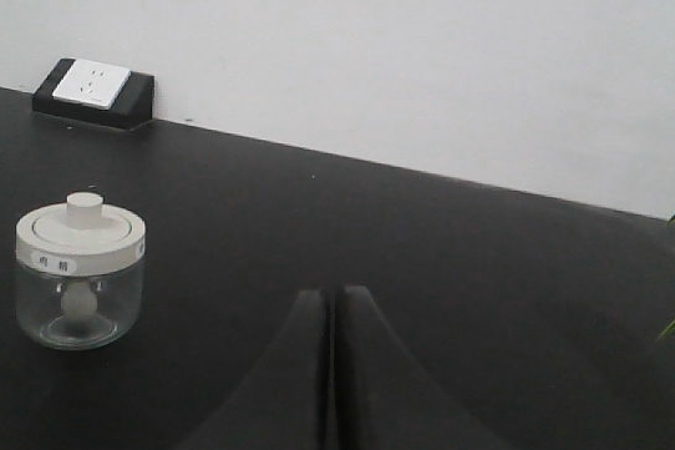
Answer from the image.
Quick check: width of the wall socket seen at <94, 84>?
A) 5.2 centimetres
B) 3.1 centimetres
C) 8.8 centimetres

C

The jar seen at <80, 248> is how far from the wall socket seen at <94, 84>?
A) 33.7 centimetres
B) 58.6 centimetres
C) 101.8 centimetres

B

What is the distance between the camera and the wall socket seen at <94, 84>?
A) 193.2 centimetres
B) 91.7 centimetres

B

How far is the jar from me, looking through this camera?
A) 39.4 centimetres
B) 79.2 centimetres

A

